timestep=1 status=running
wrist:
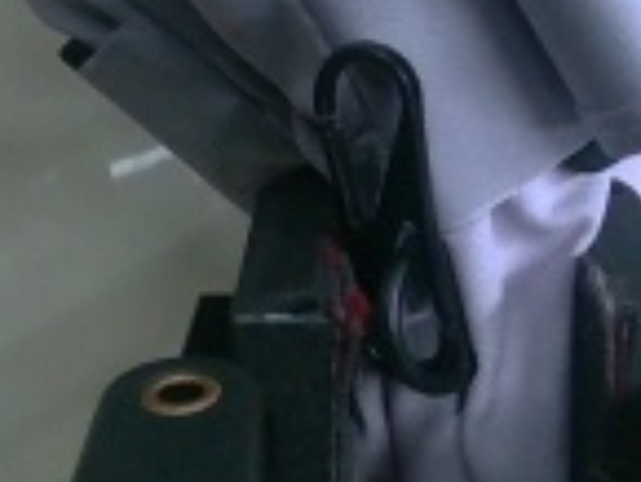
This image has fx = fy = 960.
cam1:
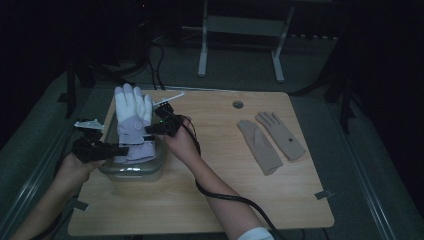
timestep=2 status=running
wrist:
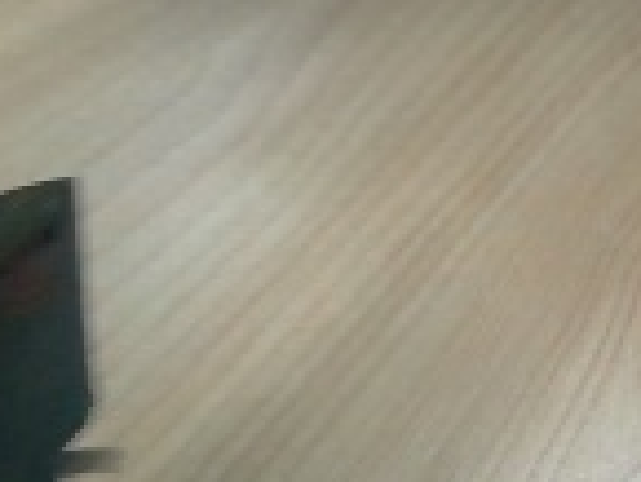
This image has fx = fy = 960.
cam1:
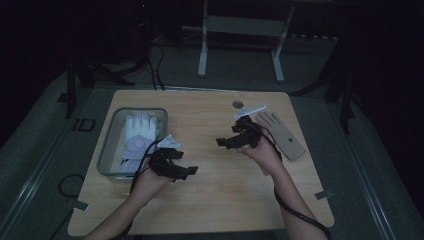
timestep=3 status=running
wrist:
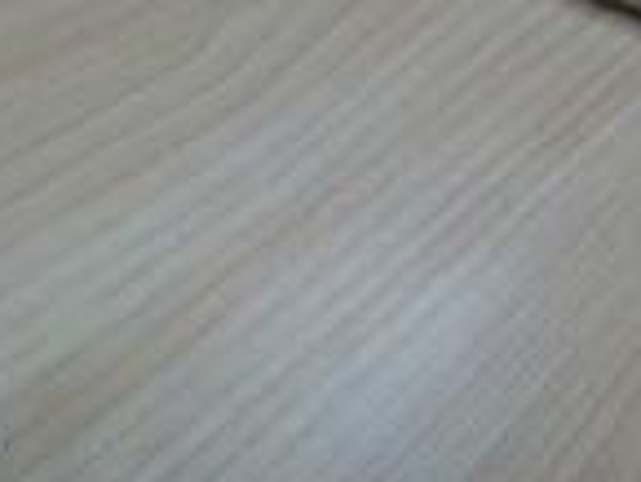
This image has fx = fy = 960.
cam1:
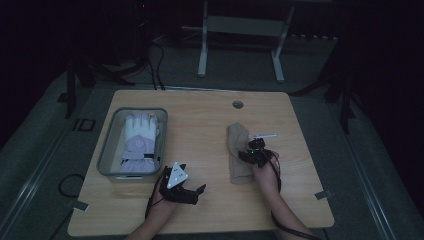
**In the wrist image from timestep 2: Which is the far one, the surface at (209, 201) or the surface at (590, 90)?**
the surface at (590, 90)

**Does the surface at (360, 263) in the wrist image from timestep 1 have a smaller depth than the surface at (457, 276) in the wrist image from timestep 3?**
yes

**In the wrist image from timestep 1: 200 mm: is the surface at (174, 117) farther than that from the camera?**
no

